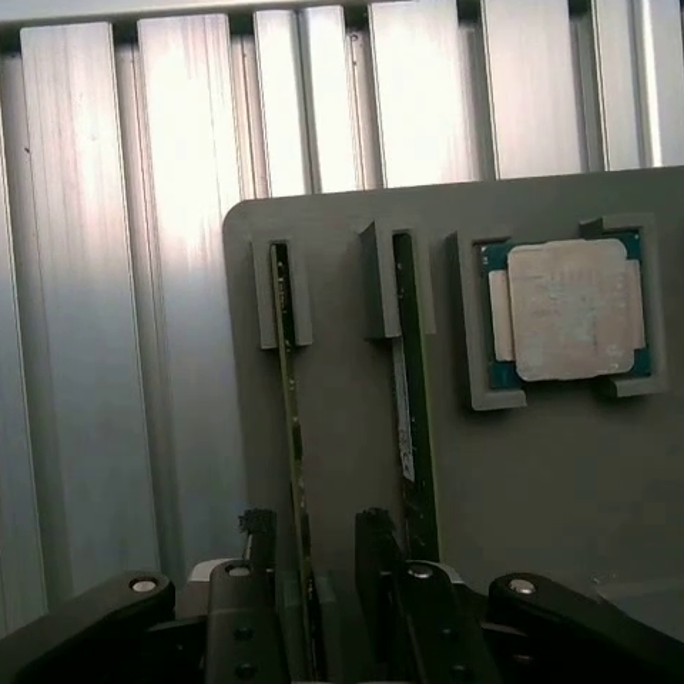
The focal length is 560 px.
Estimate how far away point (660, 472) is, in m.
0.190
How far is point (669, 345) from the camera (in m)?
0.189
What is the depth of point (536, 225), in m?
0.187
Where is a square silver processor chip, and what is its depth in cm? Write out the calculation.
Location: (570, 298)
Opposite edges: (570, 240), (580, 378)
Size in pixels = √((580 - 570)² + (378 - 240)²) = 138 px
Real size ≈ 4.3 cm
Distance from the camera = focal length × real size / size in pixels = 560 × 4.3 / 138 = 17.4 cm
